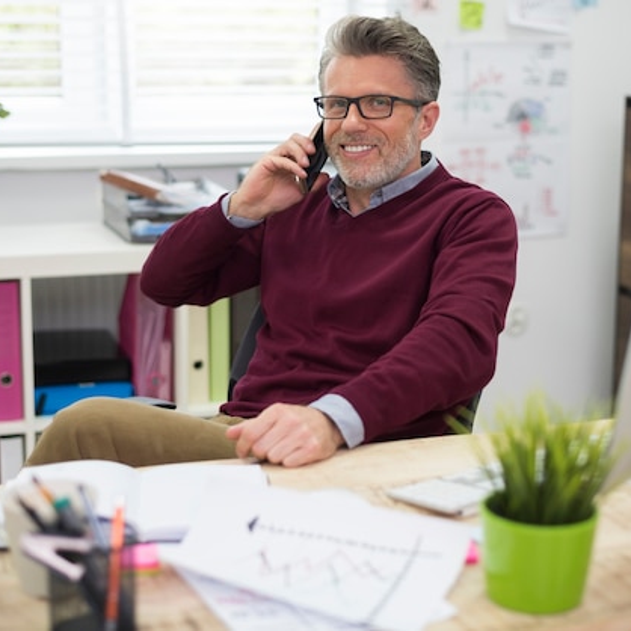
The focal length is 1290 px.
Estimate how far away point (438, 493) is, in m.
1.54
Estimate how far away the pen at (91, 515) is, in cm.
124.4
